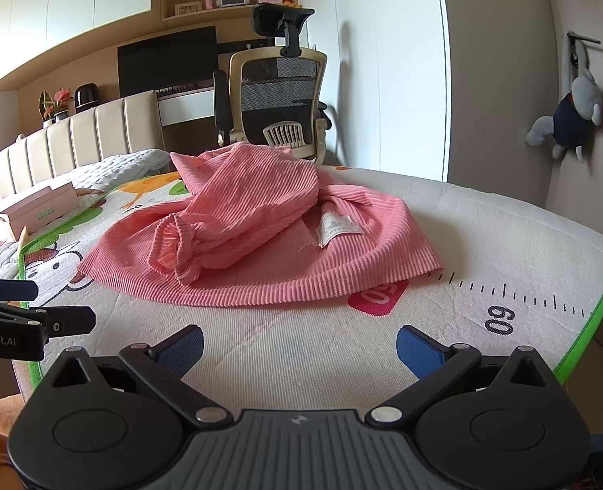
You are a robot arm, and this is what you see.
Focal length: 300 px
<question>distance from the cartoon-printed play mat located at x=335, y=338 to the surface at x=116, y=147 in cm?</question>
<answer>Just about 165.1cm.</answer>
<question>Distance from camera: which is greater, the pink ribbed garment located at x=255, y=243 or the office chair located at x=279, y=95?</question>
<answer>The office chair lies farther out.</answer>
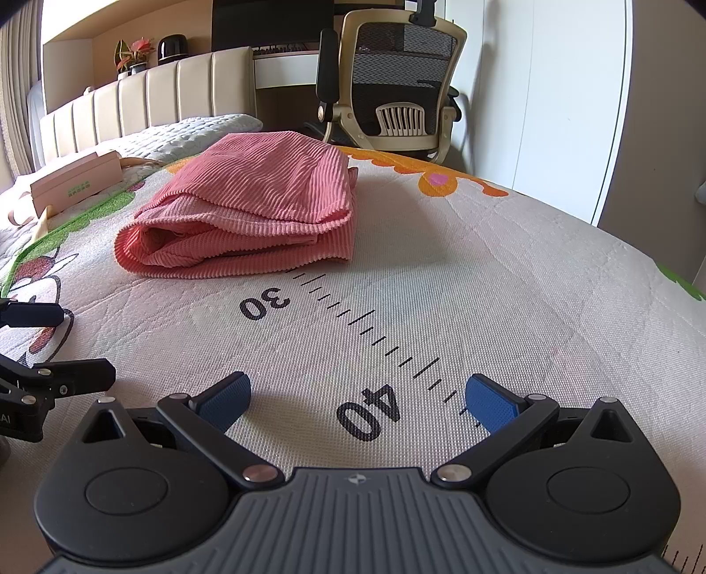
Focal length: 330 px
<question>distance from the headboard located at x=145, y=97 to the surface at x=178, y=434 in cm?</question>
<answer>Just about 175.1cm.</answer>
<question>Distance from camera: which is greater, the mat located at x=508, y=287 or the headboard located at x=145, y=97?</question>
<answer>The headboard lies farther out.</answer>
